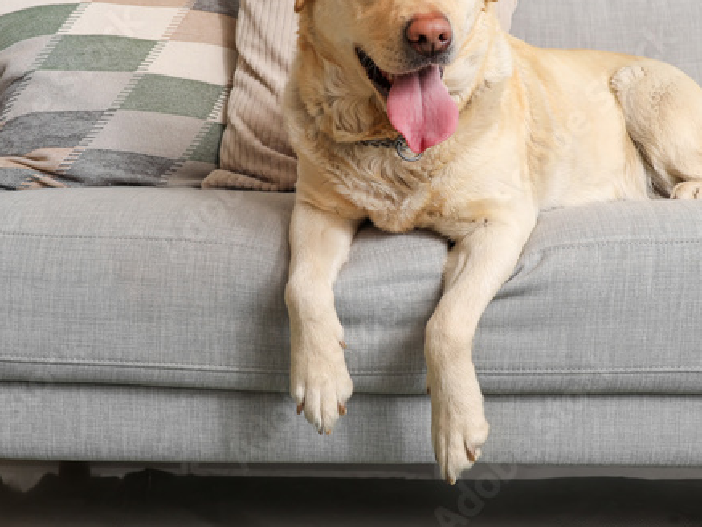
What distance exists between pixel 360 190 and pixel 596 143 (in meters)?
0.55

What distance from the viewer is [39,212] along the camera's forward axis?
148cm

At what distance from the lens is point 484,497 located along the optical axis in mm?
1725

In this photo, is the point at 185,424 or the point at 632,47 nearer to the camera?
the point at 185,424

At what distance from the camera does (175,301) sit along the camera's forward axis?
4.56ft

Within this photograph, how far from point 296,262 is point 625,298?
454mm

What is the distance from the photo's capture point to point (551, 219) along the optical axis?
1509 millimetres

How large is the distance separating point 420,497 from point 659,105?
84 cm

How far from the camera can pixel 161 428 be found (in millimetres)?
1453

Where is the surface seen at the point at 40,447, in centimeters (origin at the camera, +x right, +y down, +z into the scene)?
(-45, 26, 147)

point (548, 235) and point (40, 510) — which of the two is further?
point (40, 510)

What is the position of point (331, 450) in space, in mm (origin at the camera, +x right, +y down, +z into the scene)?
(-25, 263, 1429)

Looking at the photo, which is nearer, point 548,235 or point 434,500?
point 548,235

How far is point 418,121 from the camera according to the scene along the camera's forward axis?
1337 mm

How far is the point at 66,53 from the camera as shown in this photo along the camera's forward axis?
1850mm

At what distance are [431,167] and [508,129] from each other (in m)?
0.17

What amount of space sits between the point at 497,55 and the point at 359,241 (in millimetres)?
368

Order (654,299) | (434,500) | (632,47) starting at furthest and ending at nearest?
1. (632,47)
2. (434,500)
3. (654,299)

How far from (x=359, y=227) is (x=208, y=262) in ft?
0.91

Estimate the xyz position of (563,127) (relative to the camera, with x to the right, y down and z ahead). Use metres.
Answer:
(0.38, -0.24, 1.70)

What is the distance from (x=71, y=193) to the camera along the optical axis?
1612 millimetres

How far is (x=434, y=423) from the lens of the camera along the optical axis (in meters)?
1.29

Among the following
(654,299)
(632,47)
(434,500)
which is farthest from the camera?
(632,47)
